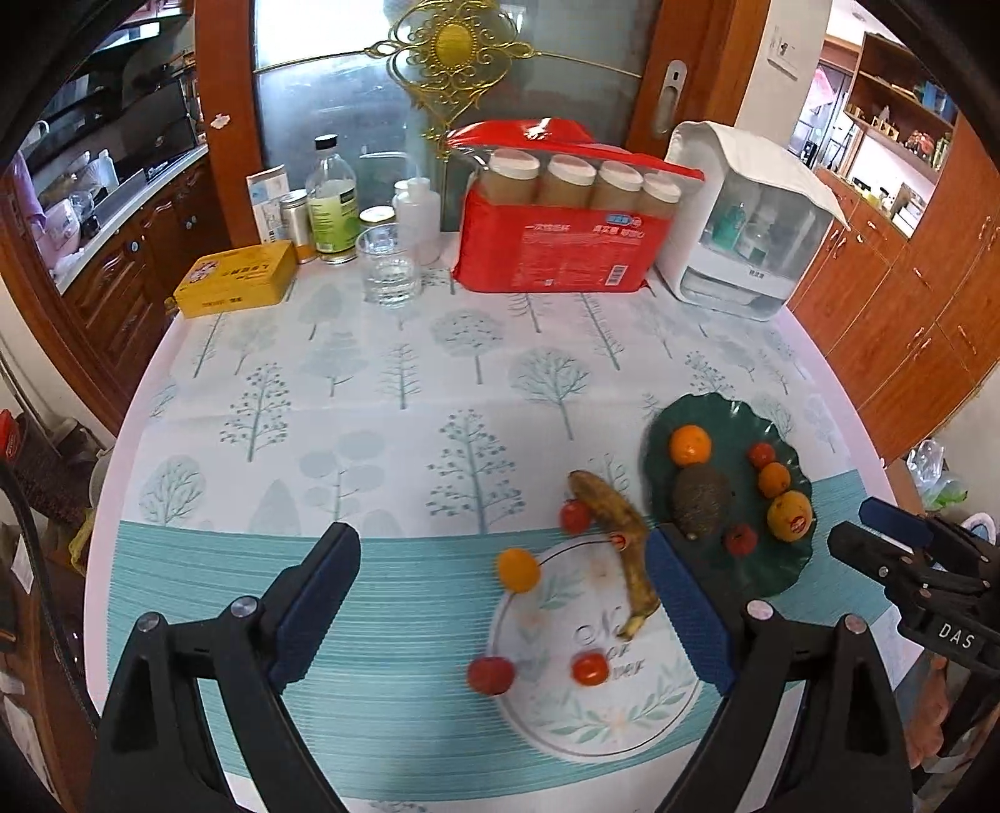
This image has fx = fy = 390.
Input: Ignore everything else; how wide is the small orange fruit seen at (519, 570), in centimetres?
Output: The small orange fruit seen at (519, 570): about 3.3 centimeters.
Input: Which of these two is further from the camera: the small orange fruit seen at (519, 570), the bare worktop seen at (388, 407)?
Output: Farther: the bare worktop
